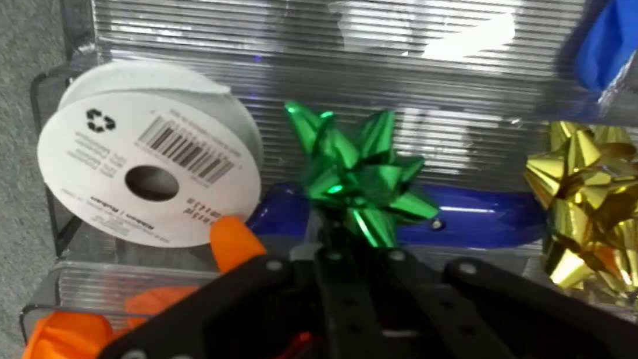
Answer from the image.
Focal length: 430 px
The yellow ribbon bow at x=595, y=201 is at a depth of 15 centimetres.
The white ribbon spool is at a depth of 16 centimetres.
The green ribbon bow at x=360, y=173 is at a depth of 14 centimetres.
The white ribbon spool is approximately 7 centimetres in width.
